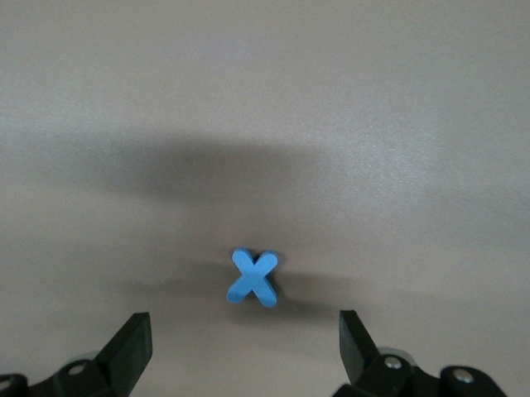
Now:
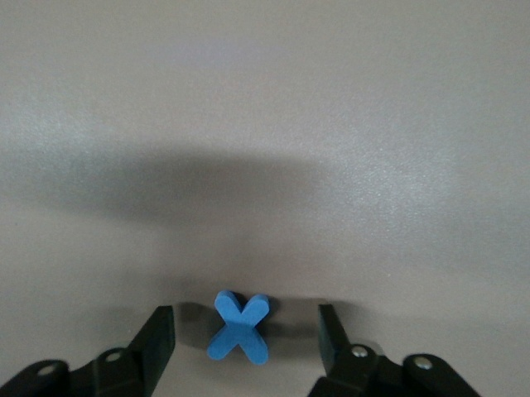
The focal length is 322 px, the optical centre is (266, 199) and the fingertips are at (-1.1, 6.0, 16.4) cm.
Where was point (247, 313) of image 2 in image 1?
[259, 266]
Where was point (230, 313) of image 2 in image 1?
[245, 265]
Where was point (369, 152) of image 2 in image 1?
[361, 129]
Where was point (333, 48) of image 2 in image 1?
[329, 40]
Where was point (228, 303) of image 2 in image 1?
[243, 257]
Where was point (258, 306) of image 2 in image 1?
[268, 260]
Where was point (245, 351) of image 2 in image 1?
[258, 296]
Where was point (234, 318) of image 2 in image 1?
[249, 269]
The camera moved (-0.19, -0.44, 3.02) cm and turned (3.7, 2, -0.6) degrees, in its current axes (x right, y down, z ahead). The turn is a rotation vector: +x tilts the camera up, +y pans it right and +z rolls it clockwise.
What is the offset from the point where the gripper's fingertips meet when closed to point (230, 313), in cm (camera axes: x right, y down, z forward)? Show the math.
Same point in image 1: (245, 265)
Lens distortion: small
Without the rotation = (245, 265) rotated by (-3.7, -2, 0.6) degrees = (232, 287)
Disparity in y = 287 - 313 = -26 px
Pixels from centre = 287 - 199 = 88 px
Depth = (focal length * move down - pixels from centre * move ahead) / disparity = (322 * (-0.44) - 88 * 3.02) / (-26) = (-141.68 - 265.76) / (-26) = -407.44 / (-26) = 15.7 cm
Right of the camera = (x - centre x) * depth / focal length = (230 - 266) * 15.7 / 322 = -1.8 cm
Down from the camera = (y - centre y) * depth / focal length = (313 - 199) * 15.7 / 322 = 5.6 cm
From the fingertips = (right, down, depth) - fingertips = (-1.8, 5.6, 15.7) - (-1.1, 6.0, 16.4) = (-0.7, -0.4, -0.7) cm
Between the fingers? yes
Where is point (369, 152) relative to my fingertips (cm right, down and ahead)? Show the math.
Same point in image 1: (361, 129)
Lens distortion: small
Without the rotation = (361, 129) rotated by (-3.7, -2, 0.6) degrees = (348, 152)
Disparity in x = 348 - 369 = -21 px
Pixels from centre = 348 - 266 = 82 px
Depth = (focal length * move right - pixels from centre * move ahead) / disparity = (322 * (-0.19) - 82 * 3.02) / (-21) = (-61.18 - 247.64) / (-21) = -308.82 / (-21) = 14.7 cm
Right of the camera = (x - centre x) * depth / focal length = (369 - 266) * 14.7 / 322 = 4.7 cm
Down from the camera = (y - centre y) * depth / focal length = (152 - 199) * 14.7 / 322 = -2.1 cm
From the fingertips = (right, down, depth) - fingertips = (4.7, -2.1, 14.7) - (-1.1, 6.0, 16.4) = (5.8, -8.1, -1.7) cm
Between the fingers? no
